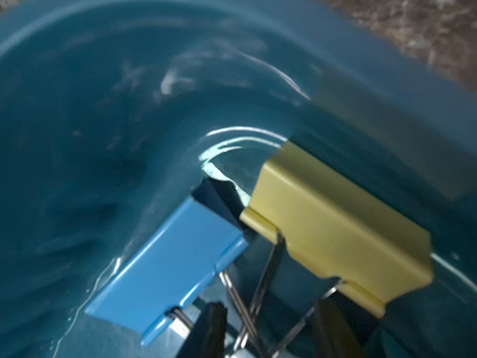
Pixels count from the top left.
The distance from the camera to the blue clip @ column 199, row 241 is 9.5 centimetres.
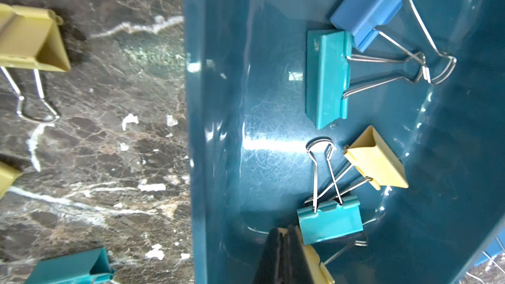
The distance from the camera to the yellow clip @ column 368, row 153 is 14.8 centimetres.
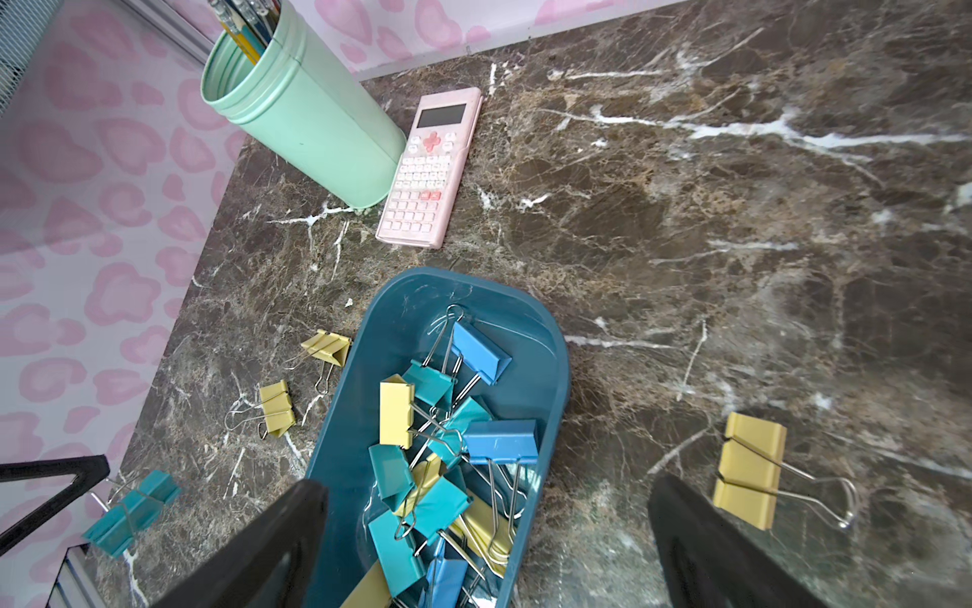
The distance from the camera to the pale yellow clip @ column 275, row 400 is 36.9 centimetres.
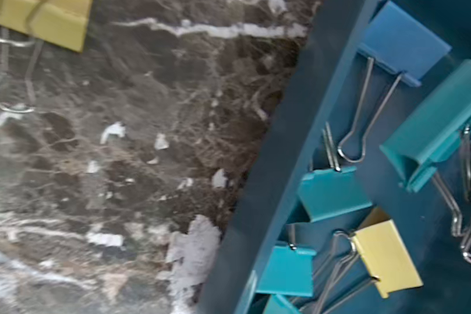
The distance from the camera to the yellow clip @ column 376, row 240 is 23.2 centimetres.
